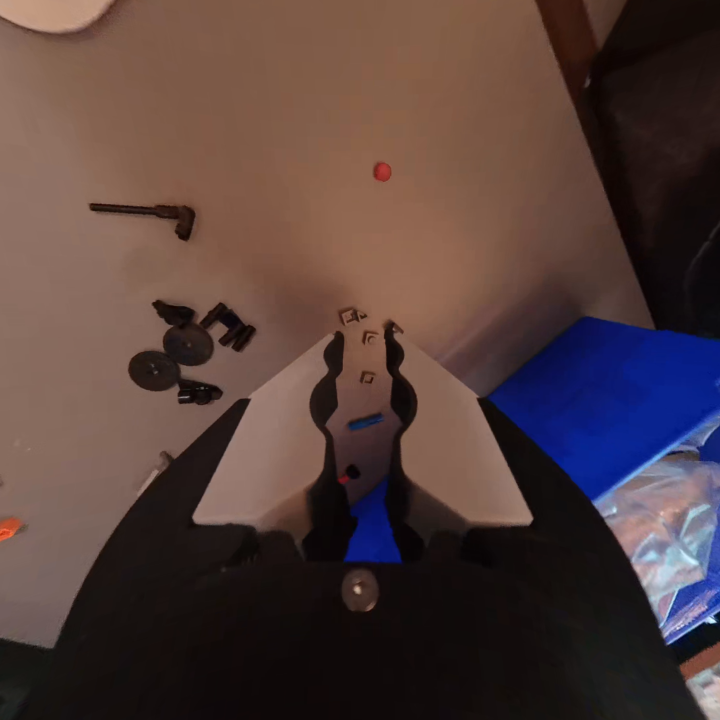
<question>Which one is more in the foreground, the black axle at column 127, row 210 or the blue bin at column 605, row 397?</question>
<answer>The black axle.</answer>
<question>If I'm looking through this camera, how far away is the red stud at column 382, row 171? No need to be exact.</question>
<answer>16 cm.</answer>
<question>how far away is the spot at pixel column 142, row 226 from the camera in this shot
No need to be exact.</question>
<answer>15 cm.</answer>
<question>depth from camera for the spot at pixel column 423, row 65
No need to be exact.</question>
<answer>15 cm.</answer>
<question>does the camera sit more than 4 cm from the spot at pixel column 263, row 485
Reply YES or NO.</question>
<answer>YES.</answer>
